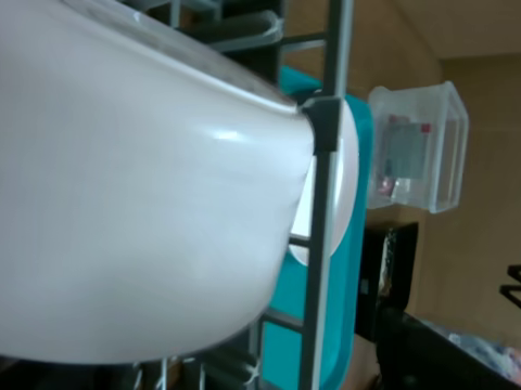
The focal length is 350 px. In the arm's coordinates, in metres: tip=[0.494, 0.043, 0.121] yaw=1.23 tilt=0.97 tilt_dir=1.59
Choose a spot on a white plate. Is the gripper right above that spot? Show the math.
White plate: pixel (342, 218)
Spot straight below the gripper: (40, 239)
Offset right in the image ~ 0.350 m
Offset up in the image ~ -0.051 m, after correcting for the viewing angle (in raw pixels, the point is above the landing spot)
Image right, in the arm's axes = (cos(yaw), sin(yaw)) = (cos(1.23), sin(1.23)) = (0.334, 0.942)
Image up, in the arm's axes = (-sin(yaw), cos(yaw)) = (-0.942, 0.334)
Move = offset right * image right + offset up * image up = 0.350 * (0.334, 0.942) + (-0.051) * (-0.942, 0.334) = (0.165, 0.313) m
Target = tip + move = (0.494, 0.043) + (0.165, 0.313) = (0.659, 0.356) m
Distance to move = sqrt(0.165**2 + 0.313**2) = 0.354 m
Lined up (within 0.02 m)? 0.354 >= 0.02, so no
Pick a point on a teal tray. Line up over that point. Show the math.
Teal tray: pixel (281, 339)
Spot straight below the gripper: (40, 239)
Offset right in the image ~ 0.229 m
Offset up in the image ~ -0.165 m
Image right, in the arm's axes = (cos(yaw), sin(yaw)) = (cos(1.23), sin(1.23)) = (0.334, 0.942)
Image up, in the arm's axes = (-sin(yaw), cos(yaw)) = (-0.942, 0.334)
Move = offset right * image right + offset up * image up = 0.229 * (0.334, 0.942) + (-0.165) * (-0.942, 0.334) = (0.232, 0.161) m
Target = tip + move = (0.494, 0.043) + (0.232, 0.161) = (0.726, 0.204) m
Distance to move = sqrt(0.232**2 + 0.161**2) = 0.282 m
Already lined up (within 0.02 m)? 0.282 >= 0.02, so no
